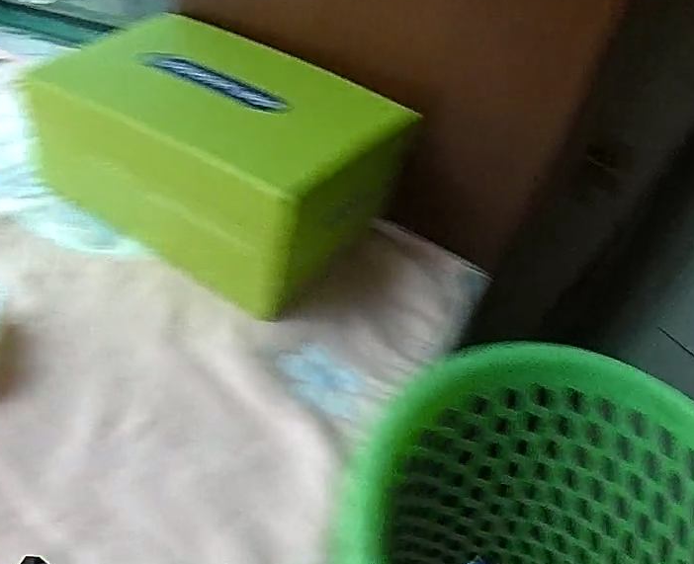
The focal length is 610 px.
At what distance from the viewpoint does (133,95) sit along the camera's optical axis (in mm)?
322

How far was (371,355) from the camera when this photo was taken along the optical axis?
33.9 cm

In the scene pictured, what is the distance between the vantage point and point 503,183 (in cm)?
40.3

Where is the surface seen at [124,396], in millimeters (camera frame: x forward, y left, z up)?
(270, 105, -52)

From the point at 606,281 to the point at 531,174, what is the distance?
16.50 inches

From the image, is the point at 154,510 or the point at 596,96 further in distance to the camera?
the point at 596,96

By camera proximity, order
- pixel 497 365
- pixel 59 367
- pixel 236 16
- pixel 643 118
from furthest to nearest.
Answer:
pixel 643 118, pixel 236 16, pixel 497 365, pixel 59 367

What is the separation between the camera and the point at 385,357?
0.341 metres

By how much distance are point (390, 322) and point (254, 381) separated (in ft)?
0.326

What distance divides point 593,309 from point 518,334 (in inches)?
4.61

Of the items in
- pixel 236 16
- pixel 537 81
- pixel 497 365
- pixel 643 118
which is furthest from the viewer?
pixel 643 118

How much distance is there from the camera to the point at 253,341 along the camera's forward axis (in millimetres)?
320

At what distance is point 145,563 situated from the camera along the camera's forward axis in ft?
0.690

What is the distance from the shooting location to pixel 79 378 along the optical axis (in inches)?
10.63

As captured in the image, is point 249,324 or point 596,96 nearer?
point 249,324

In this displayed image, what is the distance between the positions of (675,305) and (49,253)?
607mm

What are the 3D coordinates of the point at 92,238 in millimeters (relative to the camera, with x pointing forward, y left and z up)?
(353, 155, 31)

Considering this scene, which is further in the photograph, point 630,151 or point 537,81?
point 630,151

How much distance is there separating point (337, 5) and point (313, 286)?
0.194m

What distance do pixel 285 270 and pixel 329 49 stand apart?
0.591 ft

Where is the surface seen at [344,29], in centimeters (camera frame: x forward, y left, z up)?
(39.1, -0.3, 17.4)

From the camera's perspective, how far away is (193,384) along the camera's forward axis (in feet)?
0.942

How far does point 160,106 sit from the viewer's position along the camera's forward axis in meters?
0.318
